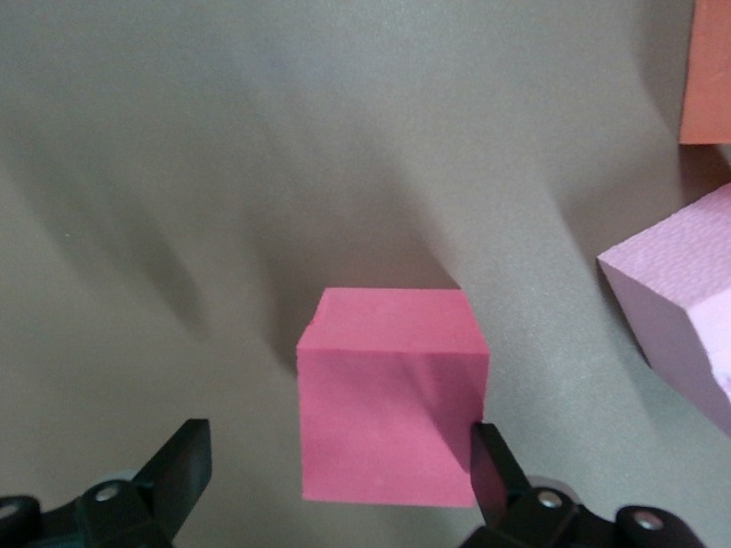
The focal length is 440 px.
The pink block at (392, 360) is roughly 59 millimeters across.
